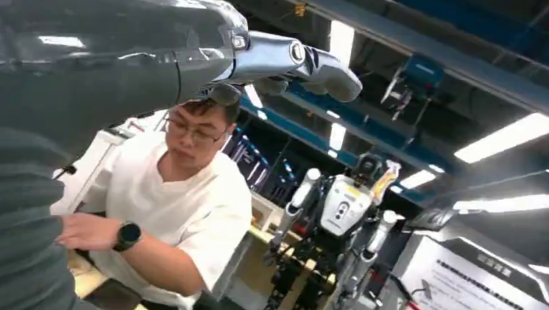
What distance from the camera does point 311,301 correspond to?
2.064 metres

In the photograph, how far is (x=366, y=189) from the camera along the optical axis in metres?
2.132

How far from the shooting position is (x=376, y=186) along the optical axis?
84.07 inches

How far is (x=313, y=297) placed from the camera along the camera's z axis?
2.064 metres

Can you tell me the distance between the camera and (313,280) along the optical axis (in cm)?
207.8

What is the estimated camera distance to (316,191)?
7.404 feet
